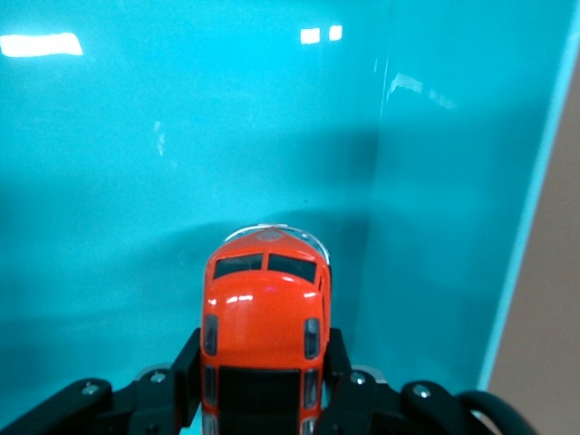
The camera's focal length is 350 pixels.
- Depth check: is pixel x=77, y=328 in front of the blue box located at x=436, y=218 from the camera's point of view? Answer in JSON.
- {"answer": false}
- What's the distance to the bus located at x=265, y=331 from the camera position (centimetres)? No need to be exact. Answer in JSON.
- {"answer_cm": 12}
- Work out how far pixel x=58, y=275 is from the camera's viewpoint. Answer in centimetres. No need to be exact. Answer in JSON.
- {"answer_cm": 18}
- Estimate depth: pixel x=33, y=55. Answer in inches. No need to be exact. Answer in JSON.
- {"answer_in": 6}
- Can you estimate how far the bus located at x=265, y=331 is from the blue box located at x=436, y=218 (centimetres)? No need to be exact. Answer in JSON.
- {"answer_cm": 9}
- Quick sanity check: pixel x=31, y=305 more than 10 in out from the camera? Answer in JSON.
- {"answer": false}
